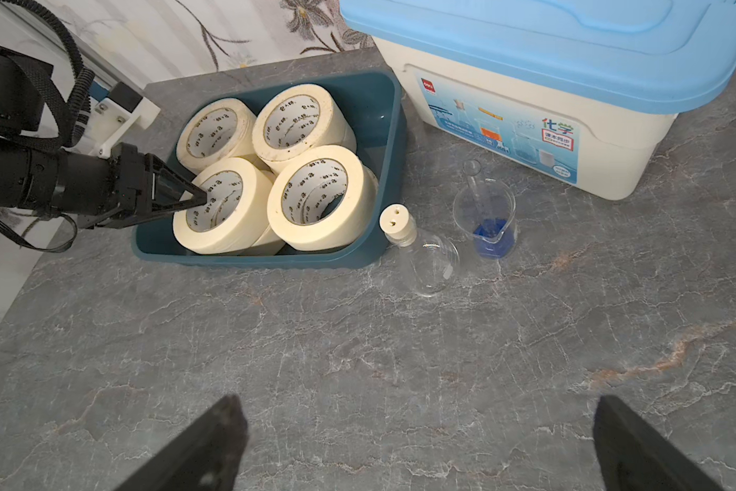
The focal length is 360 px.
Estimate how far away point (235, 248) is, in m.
0.411
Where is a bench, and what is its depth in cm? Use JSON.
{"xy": [449, 372], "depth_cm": 34.3}
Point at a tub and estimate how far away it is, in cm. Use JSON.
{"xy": [558, 44], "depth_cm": 24.1}
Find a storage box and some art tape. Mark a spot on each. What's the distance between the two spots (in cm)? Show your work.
Storage box: pixel (258, 260), depth ≈ 39.1 cm
Art tape: pixel (334, 232), depth ≈ 36.7 cm
Offset across the image ≈ 9.4 cm
Depth offset = 39.1 - 36.7 = 2.4 cm
Total distance = √(offset across the image² + depth offset²) = √(9.4² + 2.4²) = 9.7 cm
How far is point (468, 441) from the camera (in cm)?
31.3
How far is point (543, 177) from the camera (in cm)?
40.5
